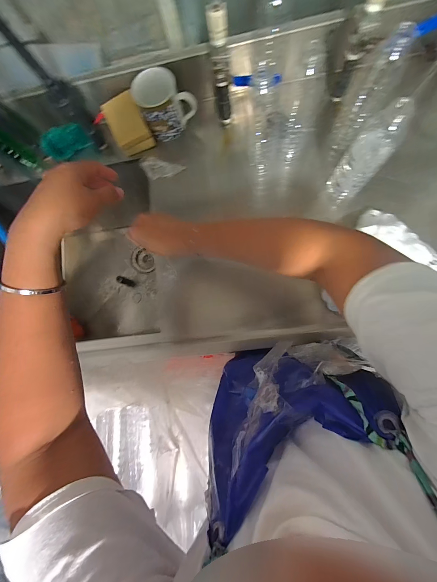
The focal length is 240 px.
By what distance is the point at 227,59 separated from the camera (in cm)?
42.2

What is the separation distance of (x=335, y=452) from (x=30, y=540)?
24.2 cm

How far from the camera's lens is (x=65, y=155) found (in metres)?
0.586

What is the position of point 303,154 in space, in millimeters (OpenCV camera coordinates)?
(196, -319, 552)

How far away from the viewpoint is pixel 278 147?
560mm

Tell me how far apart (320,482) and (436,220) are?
59.3 centimetres

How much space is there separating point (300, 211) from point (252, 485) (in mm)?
602

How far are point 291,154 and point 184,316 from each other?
1.839 ft

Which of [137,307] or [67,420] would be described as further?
[137,307]

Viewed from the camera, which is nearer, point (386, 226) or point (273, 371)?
point (273, 371)

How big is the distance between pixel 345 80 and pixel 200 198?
0.388 m

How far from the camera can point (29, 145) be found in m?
0.568

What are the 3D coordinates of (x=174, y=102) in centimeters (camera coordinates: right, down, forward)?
(-9.2, -39.0, 49.1)

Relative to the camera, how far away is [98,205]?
287 millimetres

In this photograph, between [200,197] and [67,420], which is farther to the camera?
[200,197]

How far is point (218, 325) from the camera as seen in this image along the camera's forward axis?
881 millimetres

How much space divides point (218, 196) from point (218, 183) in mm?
32

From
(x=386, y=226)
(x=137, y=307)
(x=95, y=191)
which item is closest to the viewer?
(x=95, y=191)

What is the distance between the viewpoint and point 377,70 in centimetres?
38.9

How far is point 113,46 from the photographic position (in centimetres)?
55.6

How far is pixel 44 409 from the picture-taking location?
22.5 cm

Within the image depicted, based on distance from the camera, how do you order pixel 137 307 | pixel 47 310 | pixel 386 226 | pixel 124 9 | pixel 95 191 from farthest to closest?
pixel 137 307, pixel 124 9, pixel 386 226, pixel 95 191, pixel 47 310

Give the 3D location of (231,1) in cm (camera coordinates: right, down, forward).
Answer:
(2.8, -64.2, 52.5)
